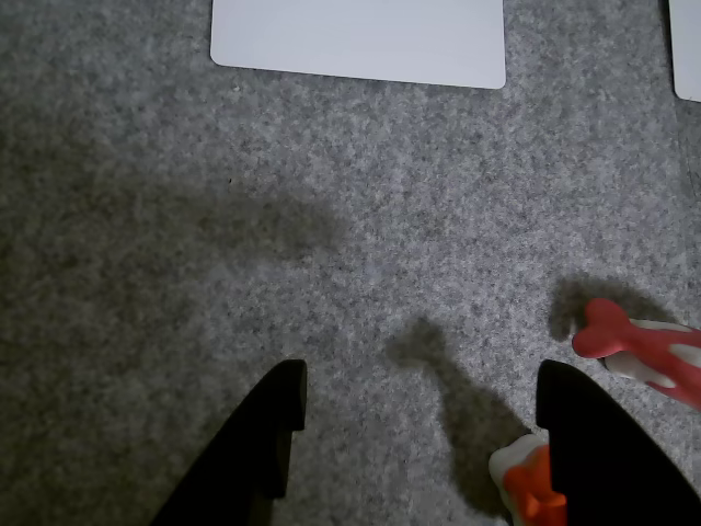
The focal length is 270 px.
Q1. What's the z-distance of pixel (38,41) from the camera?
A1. 171 mm

